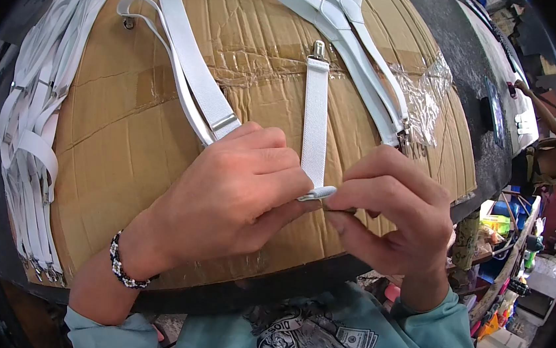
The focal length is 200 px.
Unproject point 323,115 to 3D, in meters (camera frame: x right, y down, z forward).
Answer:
(0.047, -0.061, 0.203)

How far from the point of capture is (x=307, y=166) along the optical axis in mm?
200

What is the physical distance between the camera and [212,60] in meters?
0.19

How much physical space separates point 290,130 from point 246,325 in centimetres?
24.8

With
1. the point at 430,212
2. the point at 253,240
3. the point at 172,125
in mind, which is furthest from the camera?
the point at 172,125

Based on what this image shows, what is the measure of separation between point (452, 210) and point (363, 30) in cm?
31.5

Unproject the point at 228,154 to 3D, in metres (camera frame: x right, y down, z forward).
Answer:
(-0.027, -0.011, 0.110)

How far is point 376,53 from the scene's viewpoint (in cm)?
21.2

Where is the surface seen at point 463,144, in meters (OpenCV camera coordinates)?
(0.318, -0.055, 0.235)

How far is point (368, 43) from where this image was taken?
0.21 m

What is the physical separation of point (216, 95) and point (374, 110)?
0.17 m

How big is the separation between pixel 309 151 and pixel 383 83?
14.3 centimetres

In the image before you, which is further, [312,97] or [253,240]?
[312,97]

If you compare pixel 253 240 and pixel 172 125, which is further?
pixel 172 125

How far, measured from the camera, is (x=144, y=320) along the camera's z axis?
17.4cm

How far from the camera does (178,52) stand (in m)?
0.17

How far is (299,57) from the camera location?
0.676ft

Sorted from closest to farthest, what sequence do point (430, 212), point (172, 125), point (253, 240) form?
point (430, 212) < point (253, 240) < point (172, 125)

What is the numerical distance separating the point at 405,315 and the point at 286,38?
412 mm

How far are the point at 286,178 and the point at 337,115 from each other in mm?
128

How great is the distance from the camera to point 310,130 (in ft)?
0.65

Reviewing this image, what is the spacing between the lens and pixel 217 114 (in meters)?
0.18
